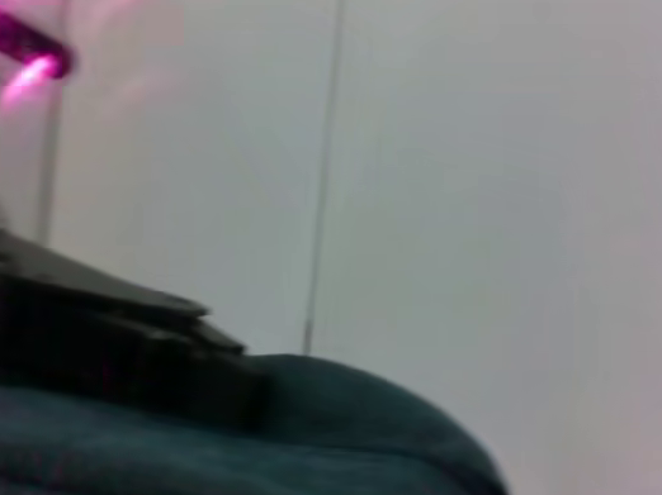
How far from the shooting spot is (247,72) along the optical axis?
28.96 inches

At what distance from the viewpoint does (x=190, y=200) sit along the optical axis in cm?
81.2

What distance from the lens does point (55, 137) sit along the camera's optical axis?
1.127m

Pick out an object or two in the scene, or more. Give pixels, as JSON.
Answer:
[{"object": "bag", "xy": [280, 471]}]

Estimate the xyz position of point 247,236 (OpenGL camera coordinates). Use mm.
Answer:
(-79, 11, -725)

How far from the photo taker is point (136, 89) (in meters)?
0.923

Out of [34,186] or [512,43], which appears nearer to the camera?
[512,43]

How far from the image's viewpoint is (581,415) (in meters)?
0.456

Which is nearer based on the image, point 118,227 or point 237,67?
point 237,67

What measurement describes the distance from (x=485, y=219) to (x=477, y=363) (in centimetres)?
9.7

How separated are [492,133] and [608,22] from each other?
0.315 feet

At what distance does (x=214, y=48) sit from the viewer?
78.2cm

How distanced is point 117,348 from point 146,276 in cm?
68.4

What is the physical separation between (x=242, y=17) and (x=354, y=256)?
0.933ft

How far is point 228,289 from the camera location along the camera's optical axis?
29.36 inches

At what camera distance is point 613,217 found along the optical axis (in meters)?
0.447

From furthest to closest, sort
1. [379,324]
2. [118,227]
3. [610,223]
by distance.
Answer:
[118,227], [379,324], [610,223]

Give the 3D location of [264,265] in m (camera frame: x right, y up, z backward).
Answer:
(-0.061, -0.016, -0.702)
